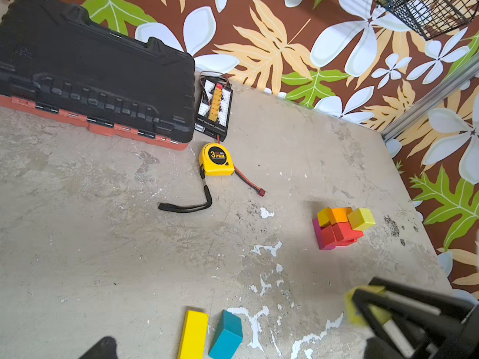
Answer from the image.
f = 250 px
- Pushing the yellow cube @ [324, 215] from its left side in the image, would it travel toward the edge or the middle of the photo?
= the edge
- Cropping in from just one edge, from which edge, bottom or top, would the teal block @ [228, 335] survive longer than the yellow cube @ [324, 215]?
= top
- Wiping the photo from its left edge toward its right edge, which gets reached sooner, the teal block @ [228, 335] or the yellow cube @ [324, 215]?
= the teal block
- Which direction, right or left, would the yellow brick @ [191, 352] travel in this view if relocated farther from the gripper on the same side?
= left
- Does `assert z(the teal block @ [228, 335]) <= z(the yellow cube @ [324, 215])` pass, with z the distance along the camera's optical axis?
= yes
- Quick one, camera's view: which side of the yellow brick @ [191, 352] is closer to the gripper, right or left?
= right
